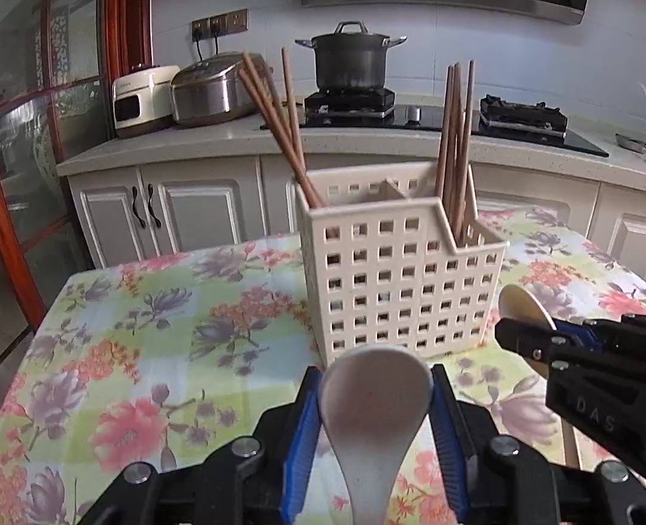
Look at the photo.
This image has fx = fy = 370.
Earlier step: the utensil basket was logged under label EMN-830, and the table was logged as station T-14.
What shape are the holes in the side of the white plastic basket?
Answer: Small rectangles
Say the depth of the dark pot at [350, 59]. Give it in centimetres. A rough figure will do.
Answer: approximately 83 centimeters
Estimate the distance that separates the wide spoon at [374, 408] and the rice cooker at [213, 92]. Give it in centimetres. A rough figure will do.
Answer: approximately 107 centimeters
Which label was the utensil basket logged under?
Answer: EMN-830
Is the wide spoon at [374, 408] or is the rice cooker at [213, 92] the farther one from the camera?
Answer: the rice cooker
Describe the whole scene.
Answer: A kitchen is seen from a gripper holding a pale spoon over a table with a floral cloth. A white perforated basket with chopsticks stands on the table, and another gripper arm with a spoon is at the right. Behind it are pale cabinets and a counter with two cooking appliances and a pot on a black stove.
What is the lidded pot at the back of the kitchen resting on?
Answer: The lidded pot is on a burner of the black stove.
